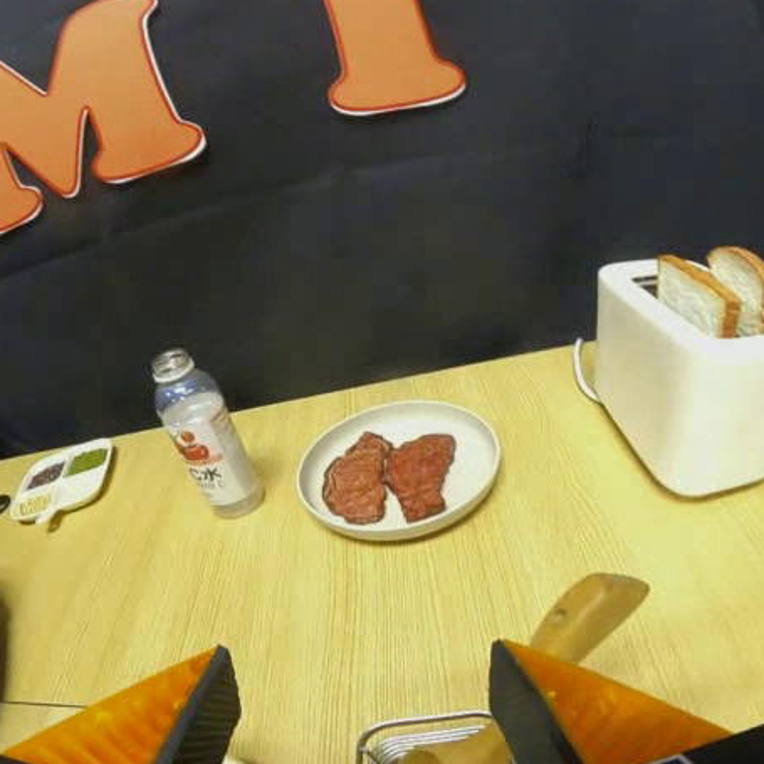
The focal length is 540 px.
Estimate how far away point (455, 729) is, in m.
0.286
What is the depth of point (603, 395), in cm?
53.2
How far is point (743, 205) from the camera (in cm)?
56.2
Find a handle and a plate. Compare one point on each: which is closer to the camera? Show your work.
Handle: pixel (593, 605), depth ≈ 16.3 cm
Plate: pixel (400, 420), depth ≈ 60.9 cm
Compare the depths: 16.3 < 60.9
Closer to the camera: handle
